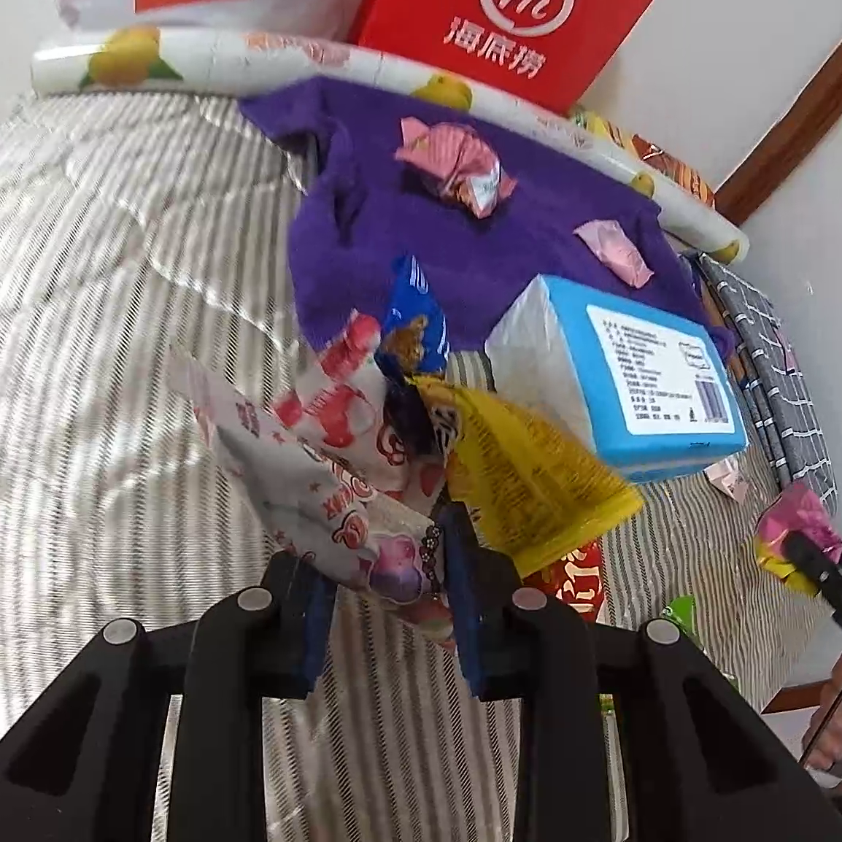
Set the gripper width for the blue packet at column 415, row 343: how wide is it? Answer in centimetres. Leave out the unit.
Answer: 2.3
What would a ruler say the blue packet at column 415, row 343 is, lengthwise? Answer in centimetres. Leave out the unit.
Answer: 4.0
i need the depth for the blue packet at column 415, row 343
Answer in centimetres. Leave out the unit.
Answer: 16.5
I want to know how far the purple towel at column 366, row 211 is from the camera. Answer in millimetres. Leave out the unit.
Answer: 248
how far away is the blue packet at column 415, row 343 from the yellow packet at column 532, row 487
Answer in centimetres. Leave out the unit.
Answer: 6.7
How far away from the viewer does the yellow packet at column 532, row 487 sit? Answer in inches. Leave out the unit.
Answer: 5.4
